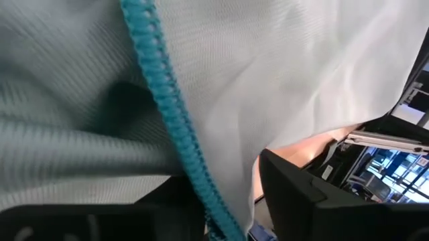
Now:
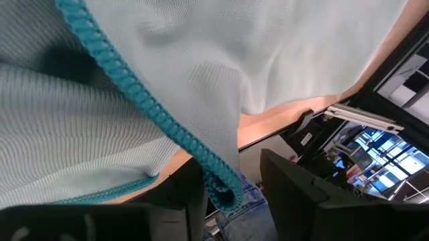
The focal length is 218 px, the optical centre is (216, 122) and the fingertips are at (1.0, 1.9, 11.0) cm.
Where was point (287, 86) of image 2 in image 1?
[331, 113]
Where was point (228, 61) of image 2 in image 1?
[280, 97]
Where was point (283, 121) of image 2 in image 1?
[309, 155]
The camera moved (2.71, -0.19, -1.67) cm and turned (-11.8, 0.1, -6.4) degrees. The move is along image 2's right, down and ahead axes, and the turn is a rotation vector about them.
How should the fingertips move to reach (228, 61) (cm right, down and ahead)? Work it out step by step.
In image 1: (280, 97)
Lens distortion: small
With the camera's turn undone = (280, 97) rotated by (11.8, -0.1, 6.4) degrees = (287, 58)
Shift in x = 287 - 228 = 59 px
Pixels from centre = 287 - 216 = 71 px
Depth = (focal length * move right - pixels from centre * move ahead) / shift = (218 * 2.71 - 71 * (-1.67)) / 59 = (590.78 - (-118.57)) / 59 = 709.35 / 59 = 12.0 cm
Right of the camera = (x - centre x) * depth / focal length = (228 - 216) * 12.0 / 218 = 0.7 cm
Down from the camera = (y - centre y) * depth / focal length = (61 - 122) * 12.0 / 218 = -3.4 cm
From the fingertips = (right, down, depth) - fingertips = (0.7, -3.4, 12.0) - (1.0, 1.9, 11.0) = (-0.3, -5.3, 1.0) cm
Would closing now pinch that exact spot? no
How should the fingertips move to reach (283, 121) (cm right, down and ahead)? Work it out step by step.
In image 1: (309, 155)
Lens distortion: small
With the camera's turn undone = (309, 155) rotated by (11.8, -0.1, 6.4) degrees = (306, 120)
Shift in x = 306 - 283 = 23 px
Pixels from centre = 306 - 216 = 90 px
Depth = (focal length * move right - pixels from centre * move ahead) / shift = (218 * 2.71 - 90 * (-1.67)) / 23 = (590.78 - (-150.3)) / 23 = 741.08 / 23 = 32.2 cm
Right of the camera ~ 10.1 cm
Down from the camera ~ -0.2 cm
From the fingertips = (right, down, depth) - fingertips = (10.1, -0.2, 32.2) - (1.0, 1.9, 11.0) = (9.1, -2.1, 21.2) cm
Would closing now pinch that exact spot? no
